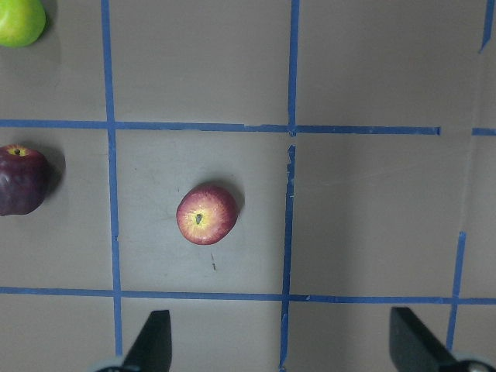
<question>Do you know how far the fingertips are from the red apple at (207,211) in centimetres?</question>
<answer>27.9 centimeters.</answer>
